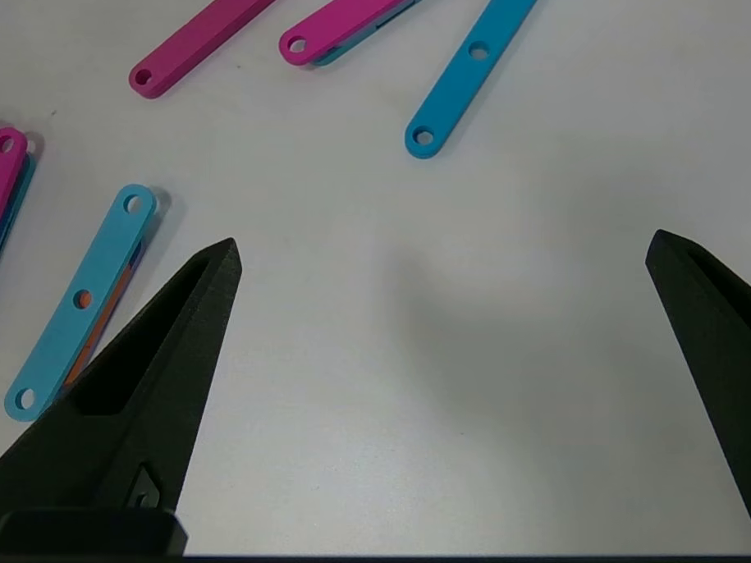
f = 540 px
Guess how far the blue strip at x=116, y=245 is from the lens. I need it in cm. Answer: 25.0cm
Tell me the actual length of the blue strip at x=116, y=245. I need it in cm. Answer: 11.7cm
